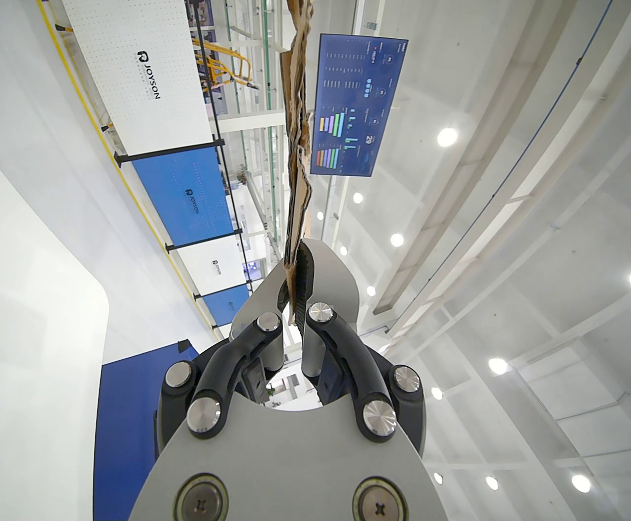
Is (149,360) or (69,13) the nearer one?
(149,360)

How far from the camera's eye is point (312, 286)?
105mm

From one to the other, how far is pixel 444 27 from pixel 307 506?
4.211 m

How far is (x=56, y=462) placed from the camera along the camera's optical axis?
0.881 ft

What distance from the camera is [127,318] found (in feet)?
6.217

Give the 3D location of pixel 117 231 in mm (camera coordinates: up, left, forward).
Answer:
(218, 1584, 2114)

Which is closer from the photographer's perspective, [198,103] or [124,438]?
[124,438]

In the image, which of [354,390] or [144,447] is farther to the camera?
[144,447]

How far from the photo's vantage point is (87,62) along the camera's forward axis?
6.071ft

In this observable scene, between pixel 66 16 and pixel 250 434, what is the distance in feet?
9.906

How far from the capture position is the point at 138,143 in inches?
97.24

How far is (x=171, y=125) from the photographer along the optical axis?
2.441 meters

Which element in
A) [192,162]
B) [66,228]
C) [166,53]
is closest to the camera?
[66,228]

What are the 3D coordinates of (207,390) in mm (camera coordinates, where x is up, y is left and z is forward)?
(-37, 24, 65)

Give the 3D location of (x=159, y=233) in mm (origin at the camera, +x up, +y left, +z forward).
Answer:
(317, 1907, 3346)

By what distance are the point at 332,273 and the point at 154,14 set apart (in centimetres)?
281.0

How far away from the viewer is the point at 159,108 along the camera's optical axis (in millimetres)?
2289

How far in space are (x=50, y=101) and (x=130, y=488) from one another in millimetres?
2348

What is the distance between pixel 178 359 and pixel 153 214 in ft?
10.824

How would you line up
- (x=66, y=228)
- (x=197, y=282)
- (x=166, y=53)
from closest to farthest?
(x=66, y=228)
(x=166, y=53)
(x=197, y=282)

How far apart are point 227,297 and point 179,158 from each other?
2.901 meters

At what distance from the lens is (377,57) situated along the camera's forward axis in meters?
1.818

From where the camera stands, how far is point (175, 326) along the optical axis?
2.879 m
